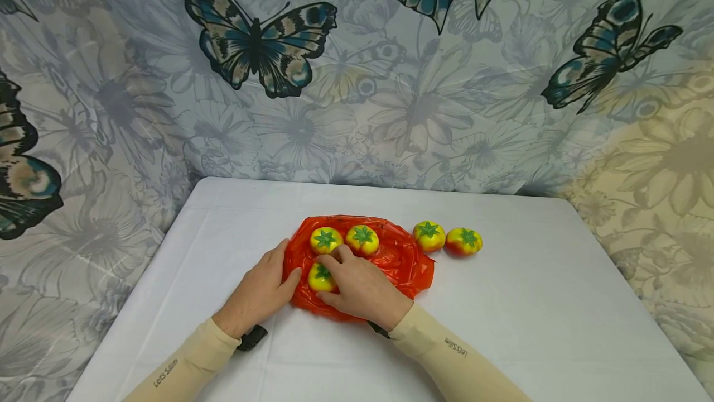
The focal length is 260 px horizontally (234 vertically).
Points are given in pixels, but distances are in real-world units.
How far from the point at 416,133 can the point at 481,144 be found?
0.146 m

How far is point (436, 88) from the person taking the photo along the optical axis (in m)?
0.486

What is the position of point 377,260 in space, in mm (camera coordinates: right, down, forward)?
(62, 141, 554)

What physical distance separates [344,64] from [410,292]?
47.1 cm

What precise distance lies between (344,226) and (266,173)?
27.3cm

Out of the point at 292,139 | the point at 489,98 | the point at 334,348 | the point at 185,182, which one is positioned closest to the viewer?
the point at 334,348

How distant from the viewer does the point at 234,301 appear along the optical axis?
1.272 ft

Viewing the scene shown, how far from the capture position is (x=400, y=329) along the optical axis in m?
0.349

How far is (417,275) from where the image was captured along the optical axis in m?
0.494

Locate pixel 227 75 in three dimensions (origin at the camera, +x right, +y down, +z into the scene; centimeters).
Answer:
(-21.0, -24.2, 45.3)

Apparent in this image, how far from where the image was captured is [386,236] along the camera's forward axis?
58.0cm

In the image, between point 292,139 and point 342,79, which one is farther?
point 292,139

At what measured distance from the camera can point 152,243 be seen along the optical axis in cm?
51.2

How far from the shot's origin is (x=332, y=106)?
0.534m

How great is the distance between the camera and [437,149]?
598 millimetres

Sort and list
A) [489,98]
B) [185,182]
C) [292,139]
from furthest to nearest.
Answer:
1. [185,182]
2. [292,139]
3. [489,98]

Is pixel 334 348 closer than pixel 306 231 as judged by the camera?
Yes

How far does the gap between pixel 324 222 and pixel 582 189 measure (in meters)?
0.666

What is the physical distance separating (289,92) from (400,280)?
454mm

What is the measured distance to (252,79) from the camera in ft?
1.509

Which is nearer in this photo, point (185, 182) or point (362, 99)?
point (362, 99)

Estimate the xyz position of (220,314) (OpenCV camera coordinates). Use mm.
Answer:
(-183, 181, 373)

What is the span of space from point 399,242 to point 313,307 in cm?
22.7
